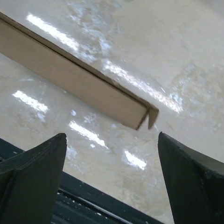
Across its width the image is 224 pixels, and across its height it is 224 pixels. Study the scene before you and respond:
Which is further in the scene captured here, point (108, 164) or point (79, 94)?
point (108, 164)

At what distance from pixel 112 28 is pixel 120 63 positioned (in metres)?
0.061

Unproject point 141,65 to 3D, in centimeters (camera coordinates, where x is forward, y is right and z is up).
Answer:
(33.0, 5.3, 8.2)

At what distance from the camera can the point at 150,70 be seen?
0.331 metres

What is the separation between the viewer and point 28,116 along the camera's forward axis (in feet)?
1.089

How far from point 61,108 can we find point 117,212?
0.760 feet

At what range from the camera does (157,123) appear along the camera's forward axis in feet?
1.120

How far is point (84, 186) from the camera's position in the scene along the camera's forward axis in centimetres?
35.0

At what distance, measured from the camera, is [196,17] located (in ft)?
1.064

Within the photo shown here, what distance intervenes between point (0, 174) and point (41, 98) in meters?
0.281

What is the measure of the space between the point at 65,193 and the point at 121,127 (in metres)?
0.167

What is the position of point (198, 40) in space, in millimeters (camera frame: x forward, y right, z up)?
(329, 155, 128)

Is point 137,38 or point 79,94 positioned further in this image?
point 137,38

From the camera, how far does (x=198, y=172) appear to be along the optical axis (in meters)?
0.077

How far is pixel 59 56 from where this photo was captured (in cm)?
19.6

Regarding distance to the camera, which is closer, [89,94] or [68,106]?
[89,94]

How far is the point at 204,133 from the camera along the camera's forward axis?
0.348 metres
